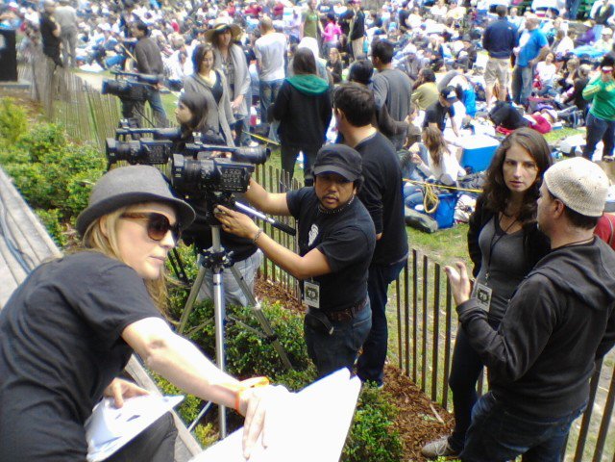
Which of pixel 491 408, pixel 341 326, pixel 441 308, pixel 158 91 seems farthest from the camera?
pixel 158 91

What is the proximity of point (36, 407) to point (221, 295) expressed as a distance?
187 cm

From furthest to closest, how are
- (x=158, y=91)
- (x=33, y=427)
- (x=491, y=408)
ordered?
(x=158, y=91) → (x=491, y=408) → (x=33, y=427)

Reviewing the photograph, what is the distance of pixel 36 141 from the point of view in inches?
313

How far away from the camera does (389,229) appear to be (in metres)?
3.96

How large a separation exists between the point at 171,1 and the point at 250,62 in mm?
20187

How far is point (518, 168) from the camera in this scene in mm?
3193

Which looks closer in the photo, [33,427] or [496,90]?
[33,427]

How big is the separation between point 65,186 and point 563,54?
41.5 ft

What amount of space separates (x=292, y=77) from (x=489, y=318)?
4132mm

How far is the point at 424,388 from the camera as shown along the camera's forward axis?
166 inches

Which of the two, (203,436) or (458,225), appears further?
(458,225)

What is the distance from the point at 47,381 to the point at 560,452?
2.14m

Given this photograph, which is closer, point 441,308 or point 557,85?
point 441,308

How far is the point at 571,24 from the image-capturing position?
21.8 m

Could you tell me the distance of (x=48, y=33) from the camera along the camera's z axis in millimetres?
12969

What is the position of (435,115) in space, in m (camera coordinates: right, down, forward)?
(1.61, -1.44, 8.35)

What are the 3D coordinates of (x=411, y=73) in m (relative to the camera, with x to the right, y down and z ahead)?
(2.37, -3.57, 15.15)

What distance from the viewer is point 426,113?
850 centimetres

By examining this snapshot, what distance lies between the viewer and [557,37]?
57.6 ft

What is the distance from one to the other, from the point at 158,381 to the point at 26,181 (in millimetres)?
4008

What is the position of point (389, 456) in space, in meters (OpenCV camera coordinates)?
(0.41, 1.12, 3.30)

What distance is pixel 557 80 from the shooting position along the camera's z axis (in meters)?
13.5
